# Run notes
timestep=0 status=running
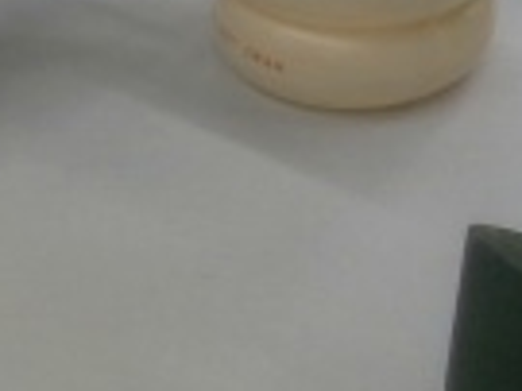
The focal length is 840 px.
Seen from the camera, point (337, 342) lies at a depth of 23.4 cm.
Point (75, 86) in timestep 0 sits 33.1 cm from the camera.
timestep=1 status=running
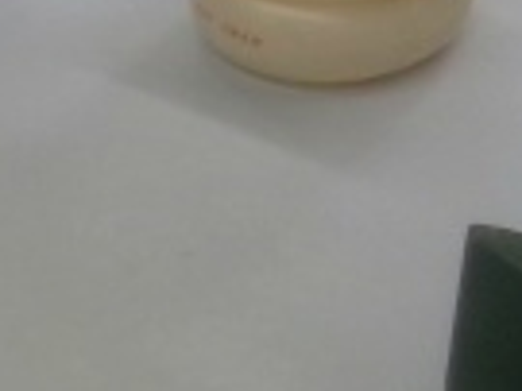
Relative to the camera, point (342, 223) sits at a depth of 26.0 cm.
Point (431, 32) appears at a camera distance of 30.8 cm.
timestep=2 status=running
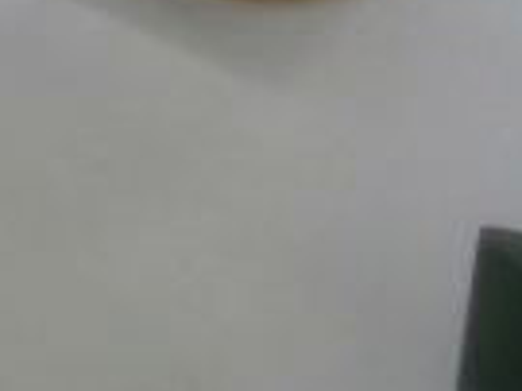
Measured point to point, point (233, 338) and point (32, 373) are 5.0 cm apart.
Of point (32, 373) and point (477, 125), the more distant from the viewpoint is point (477, 125).
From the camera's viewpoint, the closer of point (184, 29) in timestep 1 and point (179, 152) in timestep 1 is point (179, 152) in timestep 1.
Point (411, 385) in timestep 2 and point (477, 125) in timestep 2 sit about 9.4 cm from each other.
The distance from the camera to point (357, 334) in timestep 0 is 23.6 cm.
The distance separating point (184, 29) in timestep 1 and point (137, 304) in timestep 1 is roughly 15.0 cm.
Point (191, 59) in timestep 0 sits 34.6 cm from the camera.
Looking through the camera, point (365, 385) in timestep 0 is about 22.3 cm away.
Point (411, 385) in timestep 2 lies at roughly 20.2 cm from the camera.
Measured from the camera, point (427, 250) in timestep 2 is 23.0 cm away.
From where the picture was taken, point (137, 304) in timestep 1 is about 23.4 cm away.
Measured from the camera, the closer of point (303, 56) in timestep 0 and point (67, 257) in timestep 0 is point (67, 257) in timestep 0.
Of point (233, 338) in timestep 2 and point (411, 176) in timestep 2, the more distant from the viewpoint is point (411, 176) in timestep 2.
